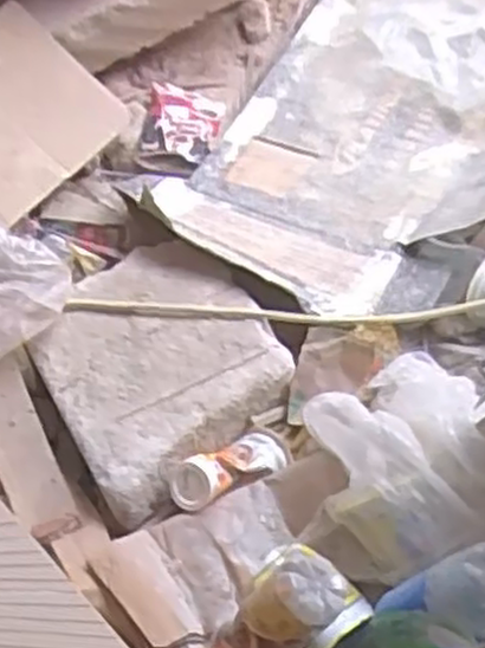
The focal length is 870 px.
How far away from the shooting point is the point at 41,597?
0.62m

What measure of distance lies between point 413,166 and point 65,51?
39.5 centimetres

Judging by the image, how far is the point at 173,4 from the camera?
3.437ft

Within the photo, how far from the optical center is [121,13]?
1.02m

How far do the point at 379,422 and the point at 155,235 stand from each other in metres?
0.36

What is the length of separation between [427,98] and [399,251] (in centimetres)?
25.3

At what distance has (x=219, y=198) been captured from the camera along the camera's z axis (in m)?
0.95

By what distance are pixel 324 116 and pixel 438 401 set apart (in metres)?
0.50

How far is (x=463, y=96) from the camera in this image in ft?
3.41

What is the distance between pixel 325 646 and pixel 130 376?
0.956 ft

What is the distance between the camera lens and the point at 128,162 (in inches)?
40.03

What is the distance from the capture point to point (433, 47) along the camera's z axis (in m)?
1.08

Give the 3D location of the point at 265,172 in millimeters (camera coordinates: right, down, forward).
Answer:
(22, -159, 1003)

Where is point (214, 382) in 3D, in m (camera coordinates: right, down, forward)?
(-0.024, 0.052, 0.750)

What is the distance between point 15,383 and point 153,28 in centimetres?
48.2

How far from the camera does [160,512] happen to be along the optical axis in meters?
0.73

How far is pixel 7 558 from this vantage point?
643 mm

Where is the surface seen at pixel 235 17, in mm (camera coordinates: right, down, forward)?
(-13, -355, 1130)
